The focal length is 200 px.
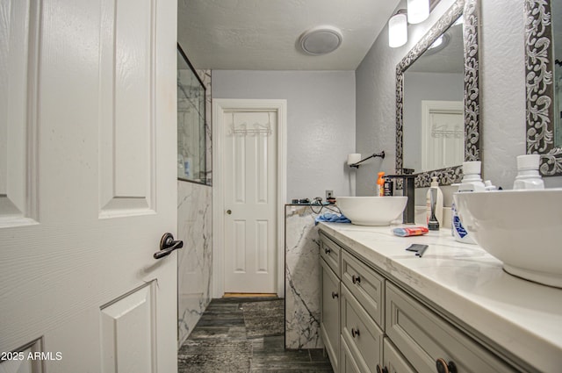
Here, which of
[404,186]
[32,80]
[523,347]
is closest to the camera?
[523,347]

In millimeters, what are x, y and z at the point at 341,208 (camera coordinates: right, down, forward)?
(334, 122, 1118)

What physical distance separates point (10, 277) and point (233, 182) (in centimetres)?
191

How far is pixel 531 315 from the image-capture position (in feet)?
0.80

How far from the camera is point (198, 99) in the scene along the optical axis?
6.31ft

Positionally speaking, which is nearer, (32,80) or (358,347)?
(32,80)

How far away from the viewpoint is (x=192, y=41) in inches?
67.7

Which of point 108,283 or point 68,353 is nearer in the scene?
point 68,353

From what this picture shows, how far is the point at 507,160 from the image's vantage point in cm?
71

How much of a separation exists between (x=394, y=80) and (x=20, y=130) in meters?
1.77

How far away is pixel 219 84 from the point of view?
83.0 inches

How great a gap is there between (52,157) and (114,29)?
0.34m

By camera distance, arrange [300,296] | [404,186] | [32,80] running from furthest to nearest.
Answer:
[300,296]
[404,186]
[32,80]

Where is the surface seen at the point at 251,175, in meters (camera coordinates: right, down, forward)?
(-0.32, -0.11, 2.19)

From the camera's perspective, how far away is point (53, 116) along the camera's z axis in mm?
356

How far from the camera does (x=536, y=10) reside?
0.61 meters

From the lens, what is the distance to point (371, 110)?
1756 mm

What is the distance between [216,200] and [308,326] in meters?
1.40

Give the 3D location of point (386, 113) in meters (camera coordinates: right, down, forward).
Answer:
(0.80, -0.55, 1.53)

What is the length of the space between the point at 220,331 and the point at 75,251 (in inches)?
60.5

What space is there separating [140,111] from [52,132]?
0.71ft

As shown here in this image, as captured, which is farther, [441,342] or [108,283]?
[108,283]

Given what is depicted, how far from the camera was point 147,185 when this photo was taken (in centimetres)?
57
